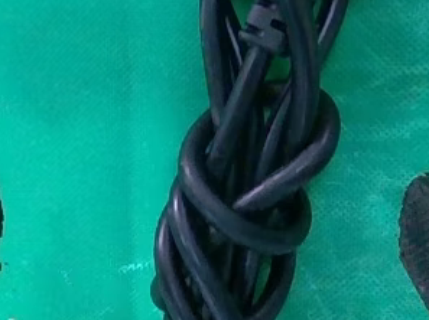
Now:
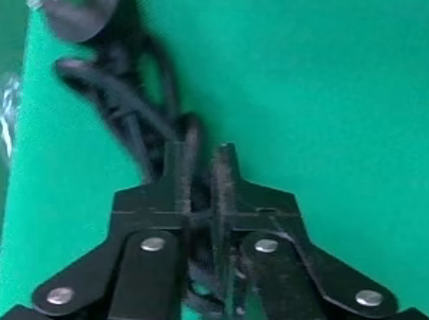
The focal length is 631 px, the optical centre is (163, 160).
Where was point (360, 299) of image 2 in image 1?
on the gripper
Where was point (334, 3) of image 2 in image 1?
out of view
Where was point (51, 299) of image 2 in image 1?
on the gripper
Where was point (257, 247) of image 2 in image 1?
on the gripper
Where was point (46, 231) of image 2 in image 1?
out of view
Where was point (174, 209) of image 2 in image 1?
on the gripper
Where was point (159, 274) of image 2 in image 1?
on the gripper
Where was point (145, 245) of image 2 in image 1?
on the gripper
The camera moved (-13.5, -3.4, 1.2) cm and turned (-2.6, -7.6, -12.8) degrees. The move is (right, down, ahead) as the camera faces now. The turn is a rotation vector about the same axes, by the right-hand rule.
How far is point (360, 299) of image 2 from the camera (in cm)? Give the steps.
In image 1: it moves with the camera, so can't triangulate
Depth by eye ≈ 10.9 cm
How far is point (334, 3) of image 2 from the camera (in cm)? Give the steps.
In image 1: out of view, so can't triangulate
Depth by eye ≈ 21.9 cm
